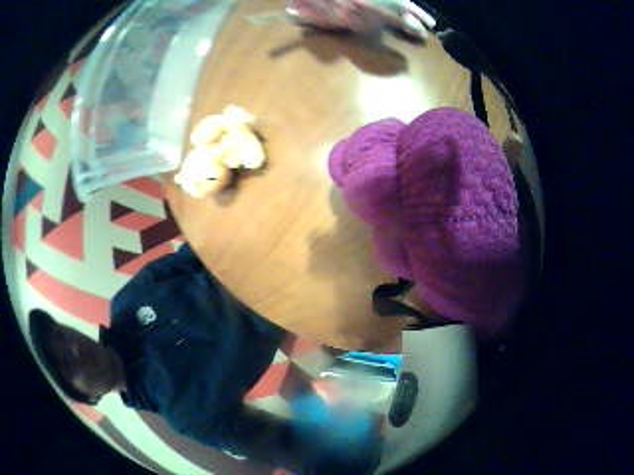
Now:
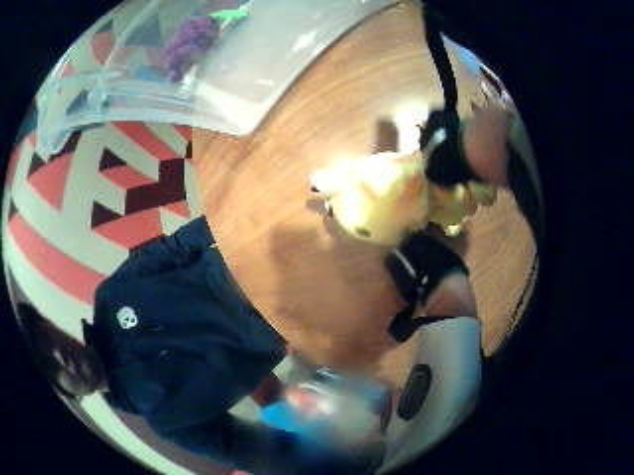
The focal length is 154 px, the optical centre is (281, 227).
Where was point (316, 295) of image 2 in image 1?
[231, 251]
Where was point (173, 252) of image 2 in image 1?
[177, 264]
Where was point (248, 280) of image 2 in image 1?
[205, 256]
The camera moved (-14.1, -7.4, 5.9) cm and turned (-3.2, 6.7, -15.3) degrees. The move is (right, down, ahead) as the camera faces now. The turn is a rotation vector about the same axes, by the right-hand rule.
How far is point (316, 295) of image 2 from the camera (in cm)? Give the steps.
Match in image 1: (231, 251)
Lens distortion: small
Corrected for the turn = (231, 251) rotated by (3.2, -6.7, 15.3) degrees = (207, 226)
Parallax in x = 207 - 316 = -109 px
Pixels from centre = 207 - 281 = -74 px
Depth = (focal length × move right - pixels from centre × move ahead) / parallax = (154 × (-14.1) - (-74) × 5.9) / (-109) = (-2171.4 - (-436.6)) / (-109) = -1734.8 / (-109) = 15.9 cm
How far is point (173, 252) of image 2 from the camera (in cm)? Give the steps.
Match in image 1: (177, 264)
Lens distortion: too large to triangulate
Depth ≈ 38.7 cm
